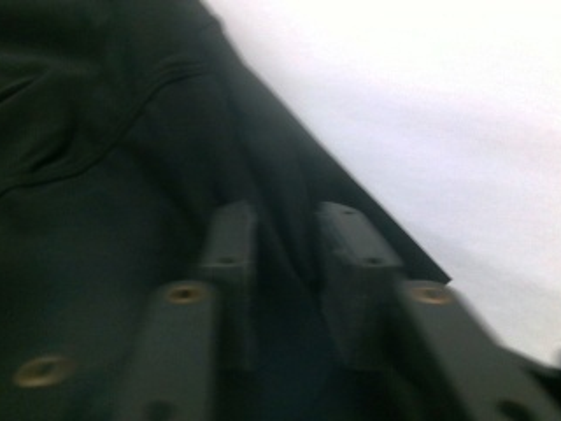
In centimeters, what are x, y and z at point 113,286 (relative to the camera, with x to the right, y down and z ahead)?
(-5.3, 2.4, 11.6)

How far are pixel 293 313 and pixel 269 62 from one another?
0.113 m

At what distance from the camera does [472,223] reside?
133 millimetres

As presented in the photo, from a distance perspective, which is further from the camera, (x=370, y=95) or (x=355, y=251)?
(x=370, y=95)

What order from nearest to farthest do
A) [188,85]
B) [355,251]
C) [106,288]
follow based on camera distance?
[355,251], [106,288], [188,85]

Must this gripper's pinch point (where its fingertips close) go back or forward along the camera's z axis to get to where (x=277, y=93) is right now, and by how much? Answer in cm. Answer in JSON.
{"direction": "forward", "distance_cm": 4.4}

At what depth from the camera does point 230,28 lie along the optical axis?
0.174 metres

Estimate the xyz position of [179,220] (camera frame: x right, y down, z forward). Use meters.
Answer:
(-0.036, 0.003, 0.133)

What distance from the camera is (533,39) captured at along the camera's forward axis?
0.556 ft

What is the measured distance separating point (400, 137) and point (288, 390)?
0.329ft

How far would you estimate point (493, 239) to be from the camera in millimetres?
130

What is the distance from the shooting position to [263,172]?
11.9 centimetres

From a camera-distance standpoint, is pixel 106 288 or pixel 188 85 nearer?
pixel 106 288

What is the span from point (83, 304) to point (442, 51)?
0.170 m

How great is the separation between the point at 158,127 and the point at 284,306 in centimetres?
8.9

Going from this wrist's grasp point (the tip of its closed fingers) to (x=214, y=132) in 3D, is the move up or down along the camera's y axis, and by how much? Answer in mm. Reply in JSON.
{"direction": "up", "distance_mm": 34}

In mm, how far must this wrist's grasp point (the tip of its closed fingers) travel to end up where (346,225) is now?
29

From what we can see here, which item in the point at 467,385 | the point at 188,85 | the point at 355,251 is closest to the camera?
the point at 467,385

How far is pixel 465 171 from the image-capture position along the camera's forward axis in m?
0.141

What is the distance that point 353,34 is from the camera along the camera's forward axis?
0.171 meters

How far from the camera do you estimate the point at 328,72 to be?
162 mm

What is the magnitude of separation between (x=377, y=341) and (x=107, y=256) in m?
0.091

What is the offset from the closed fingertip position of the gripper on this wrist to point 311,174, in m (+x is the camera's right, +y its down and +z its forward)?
(0.009, -0.017, 0.005)

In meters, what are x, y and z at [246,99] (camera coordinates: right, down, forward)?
(-0.013, -0.041, 0.139)

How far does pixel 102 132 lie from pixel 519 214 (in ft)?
0.526

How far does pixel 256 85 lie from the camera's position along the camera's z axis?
0.141 m
